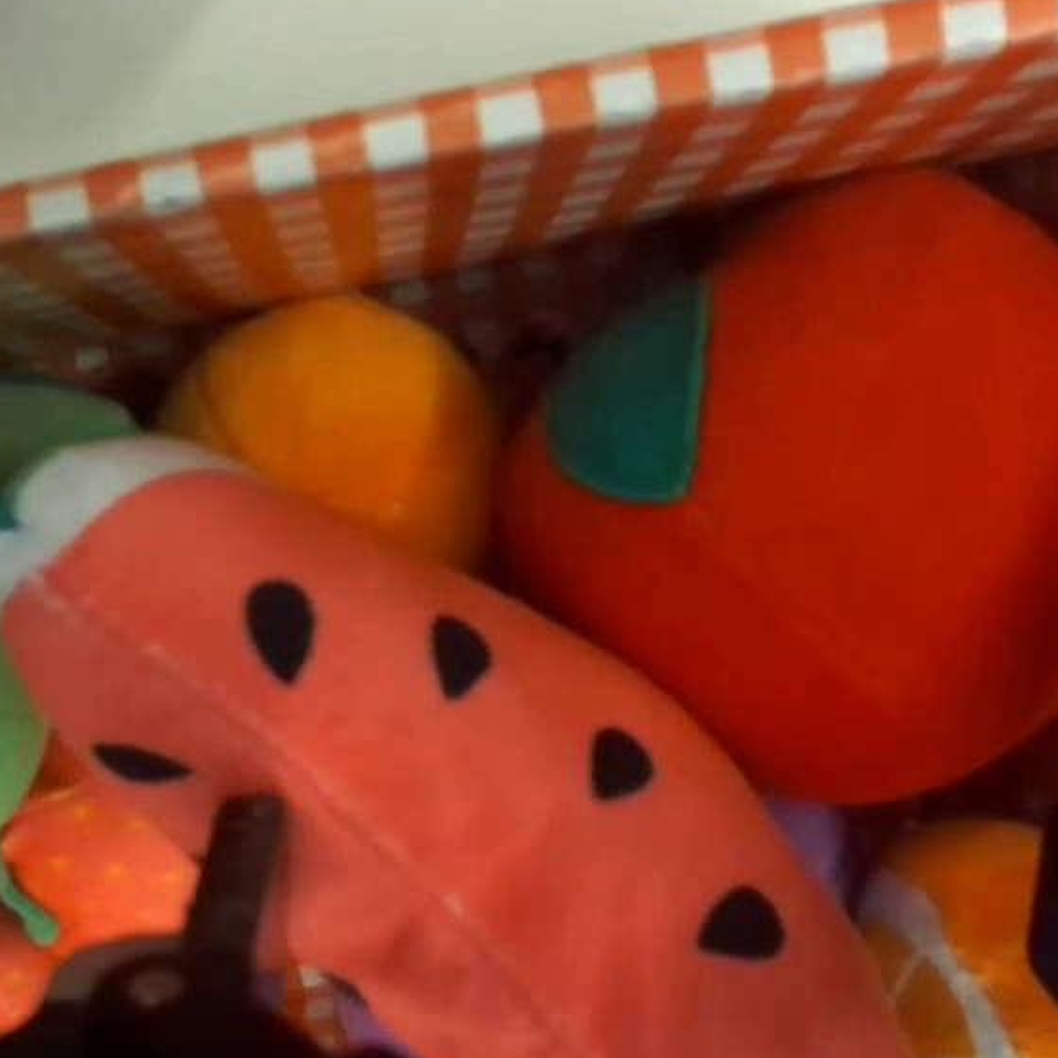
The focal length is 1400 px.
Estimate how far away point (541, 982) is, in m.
0.140
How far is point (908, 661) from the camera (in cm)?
16.1
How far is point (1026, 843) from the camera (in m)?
0.196
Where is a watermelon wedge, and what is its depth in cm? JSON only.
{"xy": [476, 809], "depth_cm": 14.4}
